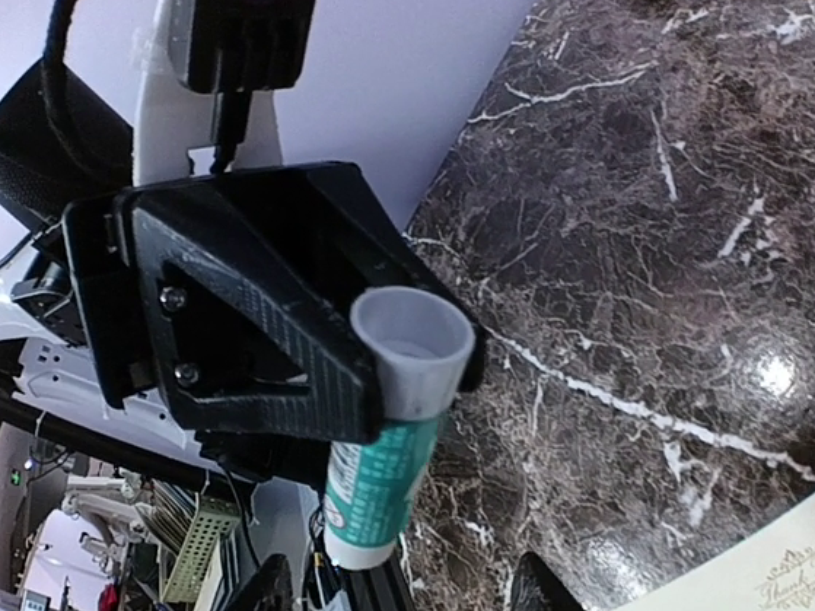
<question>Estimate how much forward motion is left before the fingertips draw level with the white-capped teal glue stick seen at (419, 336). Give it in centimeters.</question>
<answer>2.0 cm.</answer>
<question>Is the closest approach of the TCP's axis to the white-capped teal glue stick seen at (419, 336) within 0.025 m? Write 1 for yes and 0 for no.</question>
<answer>0</answer>
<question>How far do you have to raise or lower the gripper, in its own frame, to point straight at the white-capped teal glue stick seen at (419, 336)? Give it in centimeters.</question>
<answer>4.5 cm up.</answer>
